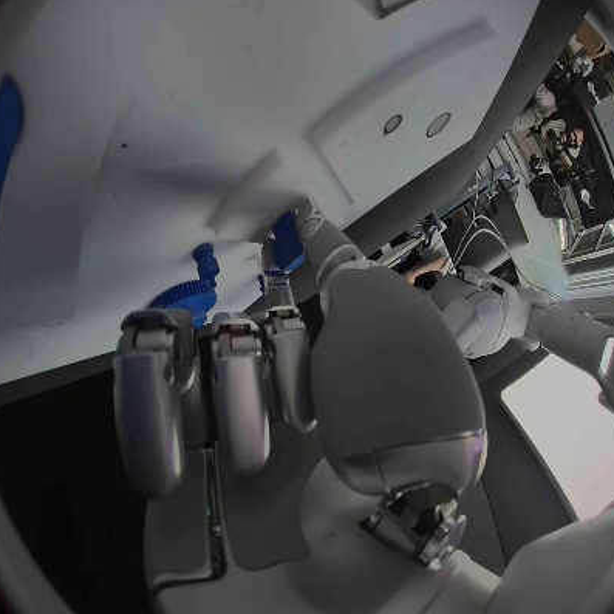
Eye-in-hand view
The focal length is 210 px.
Input: So how far away from us is the board @ <187, 93> in this picture (centimetres)?
Output: 4.4cm
Input: So how far away from us is pixel <470, 197> in this picture (centimetres)?
Output: 91.1cm
Input: So how far away from us is the gear @ <187, 300> in this picture (centimetres)?
Output: 14.1cm
Input: So how far away from us is pixel <492, 429> in this picture (centimetres)?
Output: 130.1cm
Input: So how far away from us is pixel <421, 246> in this picture (centimetres)?
Output: 136.4cm
Input: So how far away from us is pixel <310, 197> in this picture (centimetres)?
Output: 12.4cm
